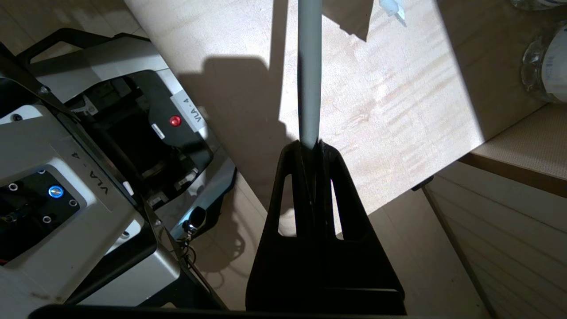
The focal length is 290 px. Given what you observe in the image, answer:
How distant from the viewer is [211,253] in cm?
110.1

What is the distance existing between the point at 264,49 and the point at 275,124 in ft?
0.19

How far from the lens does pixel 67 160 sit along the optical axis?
31.9 cm

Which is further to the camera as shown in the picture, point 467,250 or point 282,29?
point 467,250

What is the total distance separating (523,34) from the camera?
0.25m

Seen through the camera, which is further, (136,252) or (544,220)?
(544,220)

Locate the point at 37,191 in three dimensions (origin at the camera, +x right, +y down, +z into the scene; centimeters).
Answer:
(-31.7, 4.2, 36.0)

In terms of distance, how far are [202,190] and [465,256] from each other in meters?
1.17

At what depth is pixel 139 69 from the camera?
26.46 inches

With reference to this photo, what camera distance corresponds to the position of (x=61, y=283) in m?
0.22

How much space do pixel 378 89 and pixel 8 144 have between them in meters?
0.34

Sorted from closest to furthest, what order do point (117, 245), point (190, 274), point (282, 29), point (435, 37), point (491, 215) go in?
point (282, 29) → point (435, 37) → point (117, 245) → point (190, 274) → point (491, 215)

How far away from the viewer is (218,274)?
1.13m

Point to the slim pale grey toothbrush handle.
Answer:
[309,79]

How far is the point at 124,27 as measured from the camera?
0.87 meters

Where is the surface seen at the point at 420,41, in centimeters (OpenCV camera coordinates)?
(11.1, -9.7, 23.4)

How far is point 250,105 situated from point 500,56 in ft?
0.73

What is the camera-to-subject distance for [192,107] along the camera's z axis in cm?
71.1
